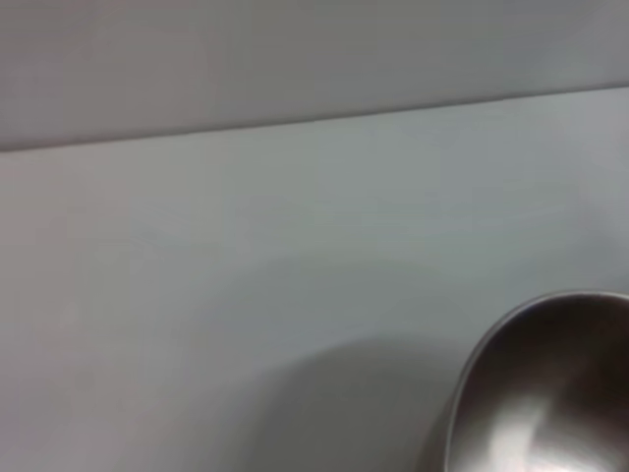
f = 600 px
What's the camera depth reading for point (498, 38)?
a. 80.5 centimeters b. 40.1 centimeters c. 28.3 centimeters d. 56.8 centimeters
b.
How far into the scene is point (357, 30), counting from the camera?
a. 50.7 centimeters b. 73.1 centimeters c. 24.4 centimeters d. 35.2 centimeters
d.
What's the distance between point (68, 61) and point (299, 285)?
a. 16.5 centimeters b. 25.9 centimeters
a.
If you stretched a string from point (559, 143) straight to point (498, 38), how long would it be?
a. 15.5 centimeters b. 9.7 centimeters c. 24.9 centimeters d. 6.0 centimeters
b.
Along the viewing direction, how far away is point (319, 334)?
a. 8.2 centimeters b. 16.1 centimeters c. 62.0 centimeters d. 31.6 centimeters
d.
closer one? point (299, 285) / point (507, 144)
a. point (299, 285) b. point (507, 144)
a.
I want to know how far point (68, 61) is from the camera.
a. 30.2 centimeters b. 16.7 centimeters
a.
